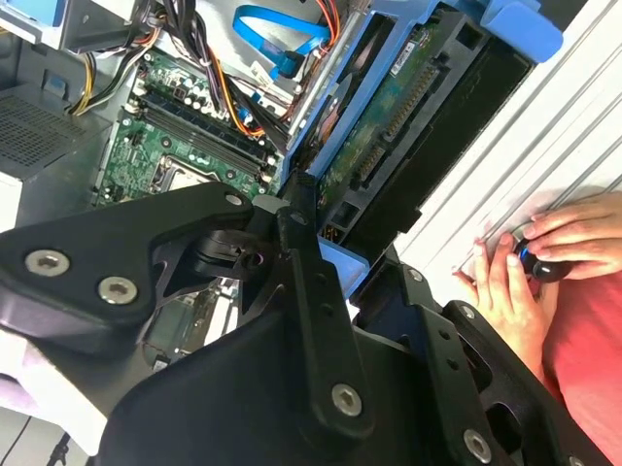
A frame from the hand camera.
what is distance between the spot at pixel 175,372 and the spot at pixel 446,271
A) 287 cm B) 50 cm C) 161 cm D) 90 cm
B)
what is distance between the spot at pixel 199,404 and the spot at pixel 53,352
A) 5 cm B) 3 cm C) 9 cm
B)
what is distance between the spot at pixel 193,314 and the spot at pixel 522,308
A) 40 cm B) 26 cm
A)
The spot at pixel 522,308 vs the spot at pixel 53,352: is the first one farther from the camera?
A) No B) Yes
B)
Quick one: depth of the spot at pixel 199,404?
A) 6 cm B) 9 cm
A)
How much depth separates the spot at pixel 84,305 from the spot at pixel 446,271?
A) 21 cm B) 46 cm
B)
